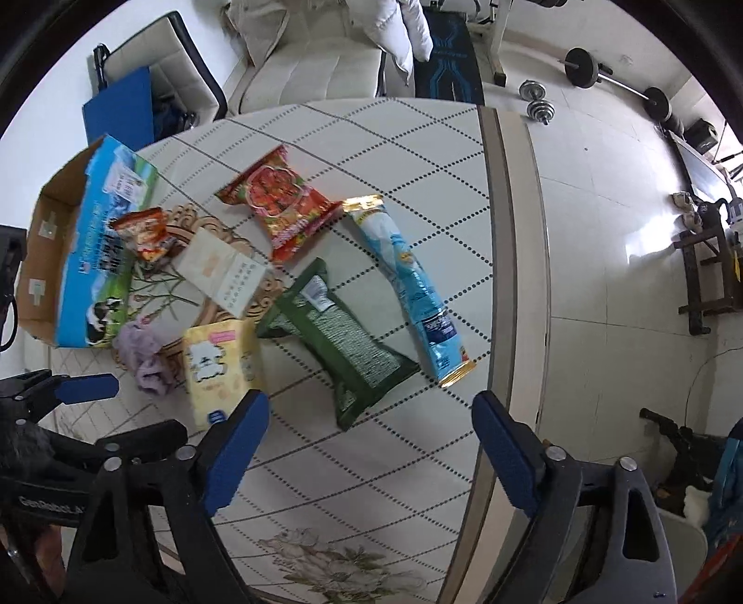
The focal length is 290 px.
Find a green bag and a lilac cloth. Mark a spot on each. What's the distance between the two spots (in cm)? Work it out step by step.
Green bag: pixel (339, 337), depth ≈ 22.7 cm
Lilac cloth: pixel (144, 356), depth ≈ 23.3 cm
Difference in the image plane ≈ 22.2 cm
Depth difference = 23.3 - 22.7 = 0.6 cm
Straight-line distance = √(difference in the image plane² + depth difference²) = √(22.2² + 0.6²) = 22.2 cm
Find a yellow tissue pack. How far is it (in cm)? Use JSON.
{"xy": [218, 367], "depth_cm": 20.7}
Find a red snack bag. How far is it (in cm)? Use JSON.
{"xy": [285, 207], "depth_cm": 23.8}
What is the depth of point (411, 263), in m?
0.226
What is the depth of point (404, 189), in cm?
23.6
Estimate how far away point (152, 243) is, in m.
0.241
